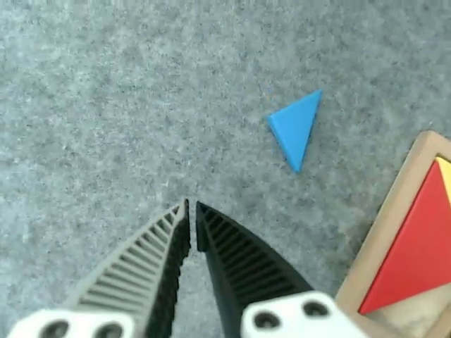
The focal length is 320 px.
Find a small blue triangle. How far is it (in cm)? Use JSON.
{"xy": [295, 127], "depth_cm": 17.6}
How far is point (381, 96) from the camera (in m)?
0.188
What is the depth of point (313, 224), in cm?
18.0
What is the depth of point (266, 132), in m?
0.181
